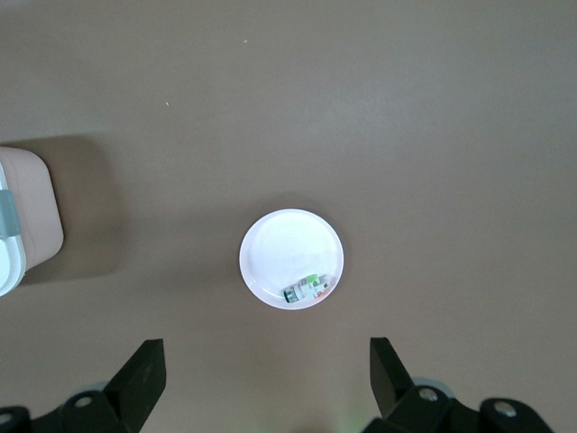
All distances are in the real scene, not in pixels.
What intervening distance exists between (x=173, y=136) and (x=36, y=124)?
240mm

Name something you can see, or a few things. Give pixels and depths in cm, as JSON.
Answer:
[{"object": "pale pink plate", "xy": [280, 248], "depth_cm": 62.6}]

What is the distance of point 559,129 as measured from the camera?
58.4 centimetres

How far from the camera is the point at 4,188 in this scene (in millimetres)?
472

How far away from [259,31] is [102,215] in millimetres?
420

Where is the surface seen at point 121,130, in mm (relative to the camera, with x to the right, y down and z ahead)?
(-292, -151, 598)

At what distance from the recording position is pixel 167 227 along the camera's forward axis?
2.059 ft

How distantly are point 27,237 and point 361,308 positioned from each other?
1.834 feet

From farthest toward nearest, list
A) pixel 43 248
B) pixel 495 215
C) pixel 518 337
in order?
pixel 518 337
pixel 495 215
pixel 43 248

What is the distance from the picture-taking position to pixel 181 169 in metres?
0.609

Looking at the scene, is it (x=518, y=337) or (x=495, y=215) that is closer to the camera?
(x=495, y=215)

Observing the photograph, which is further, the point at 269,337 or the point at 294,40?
the point at 269,337

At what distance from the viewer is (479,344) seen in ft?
2.151

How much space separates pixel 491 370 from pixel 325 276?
0.377 meters

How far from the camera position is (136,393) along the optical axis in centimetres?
12.2

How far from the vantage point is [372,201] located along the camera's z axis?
0.612 m

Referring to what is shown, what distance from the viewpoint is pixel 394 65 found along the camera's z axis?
572 millimetres

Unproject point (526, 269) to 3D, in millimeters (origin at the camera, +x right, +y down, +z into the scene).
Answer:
(430, 93, 628)
